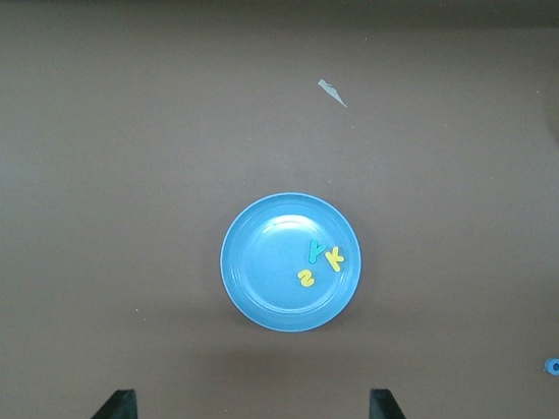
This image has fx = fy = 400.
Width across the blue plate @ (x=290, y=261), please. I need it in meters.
0.20 meters

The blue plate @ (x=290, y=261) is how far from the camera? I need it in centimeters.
57 centimeters

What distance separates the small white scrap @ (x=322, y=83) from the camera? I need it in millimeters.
569 millimeters

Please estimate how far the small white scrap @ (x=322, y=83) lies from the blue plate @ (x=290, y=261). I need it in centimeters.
26 centimeters

